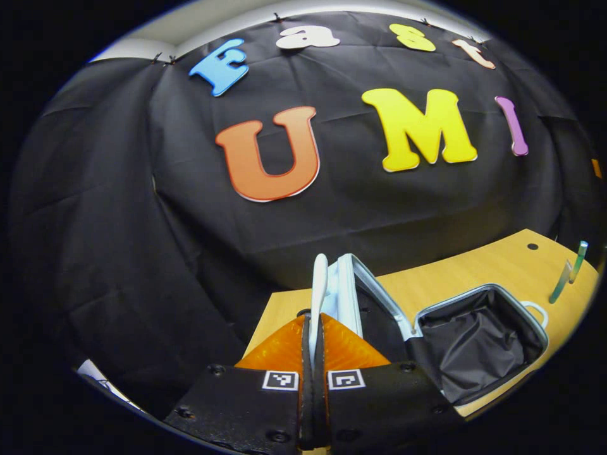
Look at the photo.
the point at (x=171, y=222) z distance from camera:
58.7 centimetres.
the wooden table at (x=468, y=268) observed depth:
46.2 centimetres.
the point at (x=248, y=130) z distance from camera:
51.7 centimetres.
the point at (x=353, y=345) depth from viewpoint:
8.9 centimetres.
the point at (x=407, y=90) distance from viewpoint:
40.7 centimetres.
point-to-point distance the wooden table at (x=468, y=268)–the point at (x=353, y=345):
61.7 centimetres.
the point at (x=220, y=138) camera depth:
53.2 centimetres.
